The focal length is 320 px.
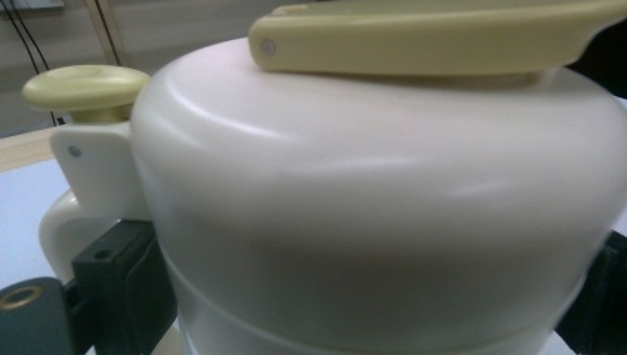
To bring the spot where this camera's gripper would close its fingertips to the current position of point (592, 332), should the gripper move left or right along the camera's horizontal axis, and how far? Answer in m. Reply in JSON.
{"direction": "right", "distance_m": 0.042}

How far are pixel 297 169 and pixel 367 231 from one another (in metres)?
0.012

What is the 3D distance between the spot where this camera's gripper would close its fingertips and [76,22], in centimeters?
132.3

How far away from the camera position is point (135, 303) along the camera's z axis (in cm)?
6.2

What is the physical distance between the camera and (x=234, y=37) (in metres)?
1.387

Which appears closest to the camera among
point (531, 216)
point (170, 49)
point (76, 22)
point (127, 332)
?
point (531, 216)

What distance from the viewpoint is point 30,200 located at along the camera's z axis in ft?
0.633

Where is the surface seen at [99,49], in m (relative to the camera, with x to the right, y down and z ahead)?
(-0.754, -0.452, 1.122)

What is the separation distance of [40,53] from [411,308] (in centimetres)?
136.5

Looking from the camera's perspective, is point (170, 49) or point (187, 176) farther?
point (170, 49)

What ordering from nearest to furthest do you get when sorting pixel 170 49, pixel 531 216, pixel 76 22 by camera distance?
pixel 531 216 < pixel 76 22 < pixel 170 49

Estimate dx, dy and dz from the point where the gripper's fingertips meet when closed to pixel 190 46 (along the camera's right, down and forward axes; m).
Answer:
(-0.513, -0.541, 1.186)

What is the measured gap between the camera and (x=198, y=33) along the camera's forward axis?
1.294m

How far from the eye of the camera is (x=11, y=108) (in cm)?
103.1

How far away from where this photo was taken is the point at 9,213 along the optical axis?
0.184 metres

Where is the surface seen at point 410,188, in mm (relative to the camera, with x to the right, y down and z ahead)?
(12, 1, 41)

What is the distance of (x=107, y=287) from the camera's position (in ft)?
0.193

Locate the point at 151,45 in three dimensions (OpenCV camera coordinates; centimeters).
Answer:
(-62.0, -50.8, 121.9)

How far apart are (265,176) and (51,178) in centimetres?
23.6

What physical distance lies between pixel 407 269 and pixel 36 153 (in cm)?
34.0

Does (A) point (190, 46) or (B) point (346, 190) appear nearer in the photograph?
(B) point (346, 190)

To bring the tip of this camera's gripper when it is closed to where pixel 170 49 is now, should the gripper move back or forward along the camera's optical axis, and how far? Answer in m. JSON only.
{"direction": "forward", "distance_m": 1.153}

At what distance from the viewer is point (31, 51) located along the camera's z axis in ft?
3.258

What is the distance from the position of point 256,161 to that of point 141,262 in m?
0.038

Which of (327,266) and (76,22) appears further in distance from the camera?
(76,22)

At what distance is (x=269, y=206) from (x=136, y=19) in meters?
1.406

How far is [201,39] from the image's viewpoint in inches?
51.74
